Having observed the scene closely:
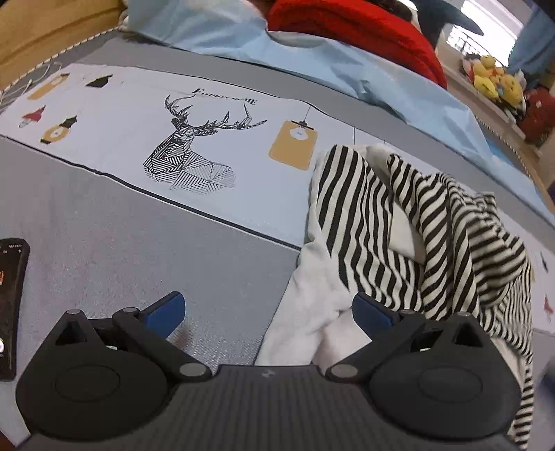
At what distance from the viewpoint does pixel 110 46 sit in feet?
1.739

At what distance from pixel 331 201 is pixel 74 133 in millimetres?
414

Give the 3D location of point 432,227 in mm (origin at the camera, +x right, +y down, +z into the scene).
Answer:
(190, -6, 262)

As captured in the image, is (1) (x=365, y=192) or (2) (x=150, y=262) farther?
(1) (x=365, y=192)

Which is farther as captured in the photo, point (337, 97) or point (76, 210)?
point (337, 97)

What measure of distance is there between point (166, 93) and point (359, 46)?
533 millimetres

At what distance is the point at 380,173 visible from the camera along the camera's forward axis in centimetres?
33.4

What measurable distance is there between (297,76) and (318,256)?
1.735 ft

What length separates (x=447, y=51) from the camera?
3.261 ft

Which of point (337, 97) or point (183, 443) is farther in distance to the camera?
point (337, 97)

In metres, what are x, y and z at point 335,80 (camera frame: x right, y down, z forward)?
(0.170, -0.399, 0.577)

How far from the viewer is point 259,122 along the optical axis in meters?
0.404

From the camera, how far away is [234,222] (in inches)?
11.22

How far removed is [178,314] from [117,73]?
599 millimetres

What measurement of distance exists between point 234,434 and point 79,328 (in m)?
0.071

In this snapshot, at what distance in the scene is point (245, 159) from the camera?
346 millimetres

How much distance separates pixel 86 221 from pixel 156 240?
3.70 inches

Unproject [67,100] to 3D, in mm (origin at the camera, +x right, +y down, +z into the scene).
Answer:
(-423, -276, 357)

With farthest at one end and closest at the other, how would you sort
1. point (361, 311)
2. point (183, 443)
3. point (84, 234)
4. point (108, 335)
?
point (84, 234) → point (361, 311) → point (108, 335) → point (183, 443)

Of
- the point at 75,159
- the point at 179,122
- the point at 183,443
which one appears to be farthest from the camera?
the point at 179,122

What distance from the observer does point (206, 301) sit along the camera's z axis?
0.755ft

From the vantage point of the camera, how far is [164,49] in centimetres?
55.3

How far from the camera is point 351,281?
0.798 feet
